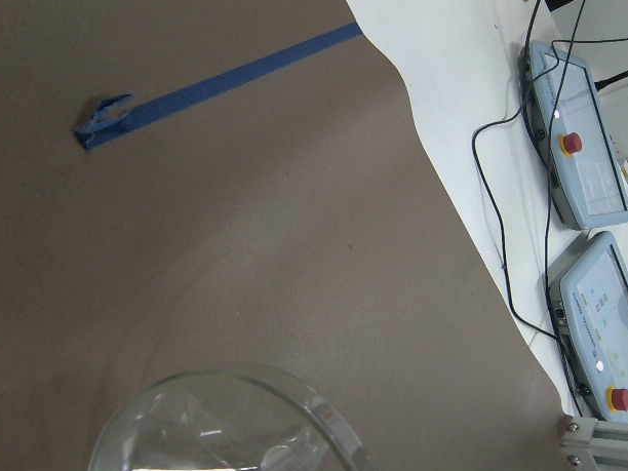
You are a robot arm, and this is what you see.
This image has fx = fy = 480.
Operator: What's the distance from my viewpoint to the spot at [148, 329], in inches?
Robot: The camera is 8.4 in from the spot at [148, 329].
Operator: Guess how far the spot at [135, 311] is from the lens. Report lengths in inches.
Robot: The camera is 8.3 in from the spot at [135, 311].
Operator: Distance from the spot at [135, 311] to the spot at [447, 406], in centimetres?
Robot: Around 21.9 cm, point to point.
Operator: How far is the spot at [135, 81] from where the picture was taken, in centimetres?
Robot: 23.4 cm.
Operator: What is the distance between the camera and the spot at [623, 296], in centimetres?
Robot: Estimated at 72.2 cm.
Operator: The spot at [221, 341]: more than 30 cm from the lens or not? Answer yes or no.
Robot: no
